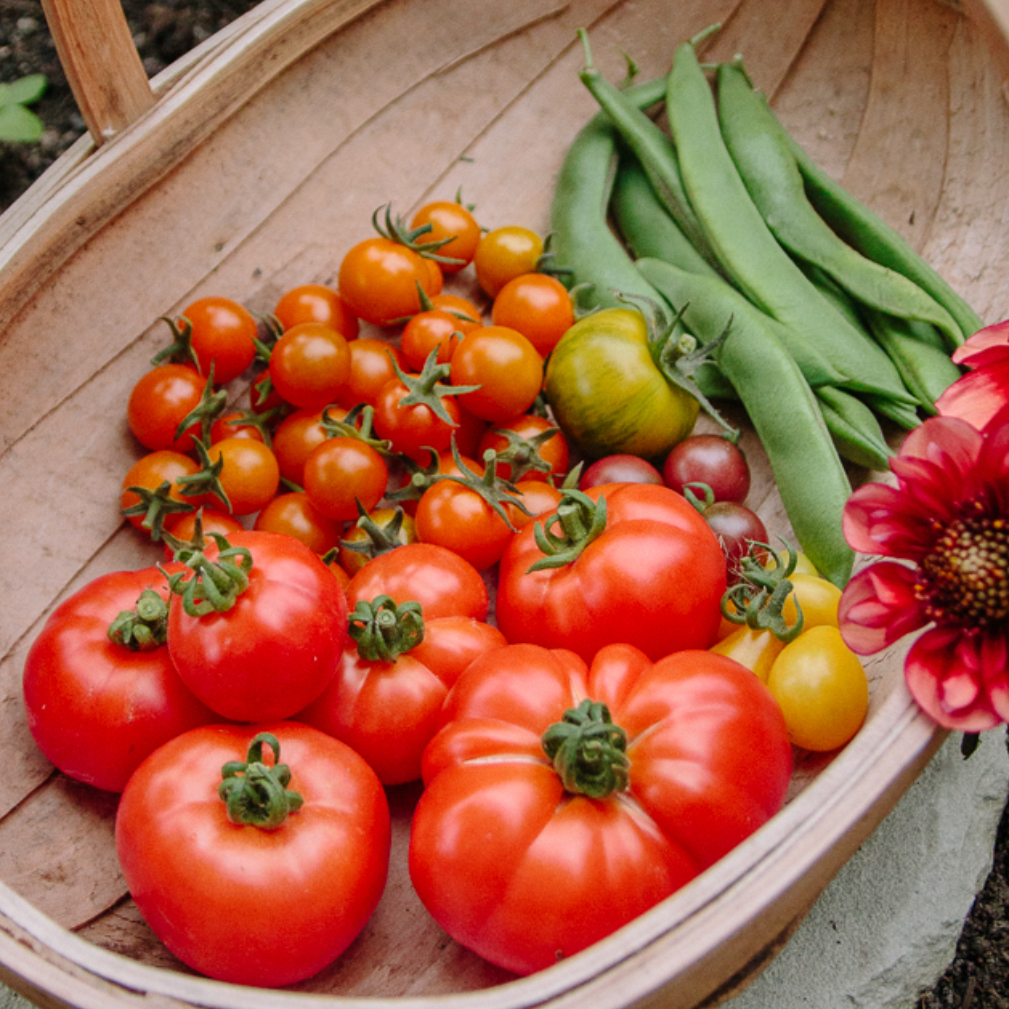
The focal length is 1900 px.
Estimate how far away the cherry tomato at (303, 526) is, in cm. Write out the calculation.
Edge pixels: (260, 512), (337, 543)
Actual size ≈ 2.6 cm
Apparent size = sqrt((337 - 260)^2 + (543 - 512)^2) = 83 px
Depth = focal length * actual size / apparent size = 1900 * 2.6 / 83 = 59.5 cm
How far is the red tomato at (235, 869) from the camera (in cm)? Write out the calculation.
Edge pixels: (116, 854), (389, 854)
Actual size ≈ 6.9 cm
Apparent size = 389 - 116 = 273 px
Depth = focal length * actual size / apparent size = 1900 * 6.9 / 273 = 48.0 cm
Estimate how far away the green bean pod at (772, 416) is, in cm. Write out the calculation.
Edge pixels: (653, 258), (844, 583)
Actual size ≈ 11.7 cm
Apparent size = sqrt((844 - 653)^2 + (583 - 258)^2) = 377 px
Depth = focal length * actual size / apparent size = 1900 * 11.7 / 377 = 59.0 cm
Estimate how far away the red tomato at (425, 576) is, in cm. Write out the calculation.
Edge pixels: (346, 585), (487, 604)
Actual size ≈ 4.1 cm
Apparent size = sqrt((487 - 346)^2 + (604 - 585)^2) = 142 px
Depth = focal length * actual size / apparent size = 1900 * 4.1 / 142 = 54.9 cm
